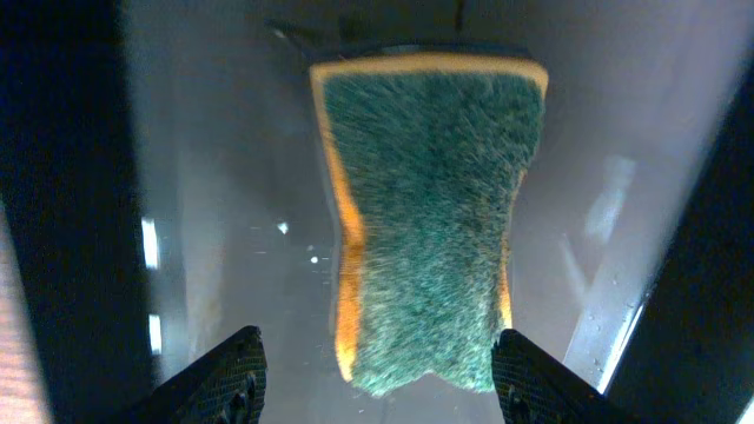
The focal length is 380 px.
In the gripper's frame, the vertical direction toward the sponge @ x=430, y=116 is up.
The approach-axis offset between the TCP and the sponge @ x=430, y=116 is 16 mm.
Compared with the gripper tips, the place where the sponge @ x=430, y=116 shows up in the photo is higher.
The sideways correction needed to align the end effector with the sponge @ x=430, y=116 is 12 mm right.
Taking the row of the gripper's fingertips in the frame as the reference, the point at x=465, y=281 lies above it.
